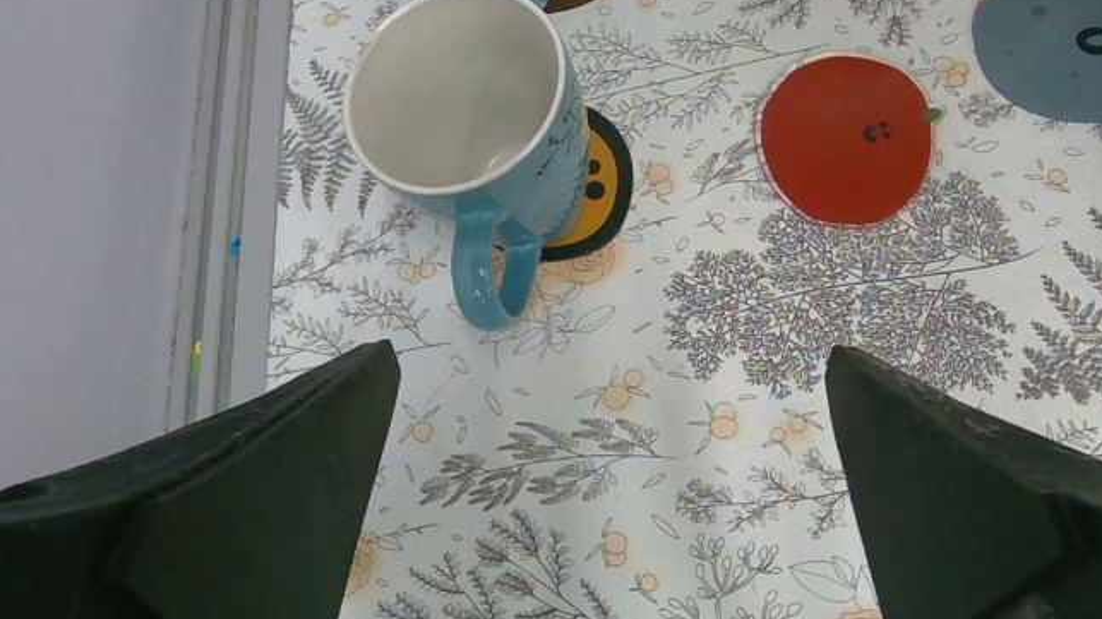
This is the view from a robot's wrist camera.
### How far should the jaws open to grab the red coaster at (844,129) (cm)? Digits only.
7.8

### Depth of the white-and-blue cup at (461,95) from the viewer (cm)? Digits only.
30.6

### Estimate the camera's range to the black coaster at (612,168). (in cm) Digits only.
35.3

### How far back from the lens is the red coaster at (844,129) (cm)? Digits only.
34.1

